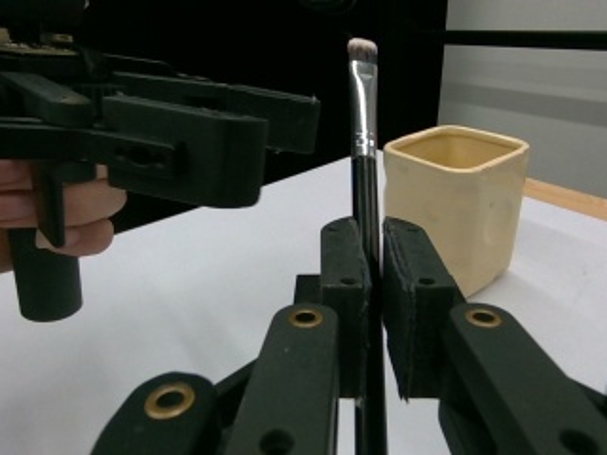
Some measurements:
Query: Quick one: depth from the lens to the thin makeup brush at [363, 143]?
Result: 0.106 metres
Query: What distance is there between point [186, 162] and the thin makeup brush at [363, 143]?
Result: 0.046 metres
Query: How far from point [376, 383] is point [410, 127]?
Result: 1.493 metres
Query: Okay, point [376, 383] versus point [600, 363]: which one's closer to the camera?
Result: point [376, 383]
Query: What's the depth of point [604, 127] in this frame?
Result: 1.235 metres
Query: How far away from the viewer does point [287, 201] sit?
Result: 0.493 metres
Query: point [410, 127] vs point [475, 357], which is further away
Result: point [410, 127]
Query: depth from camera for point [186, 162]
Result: 0.109 metres
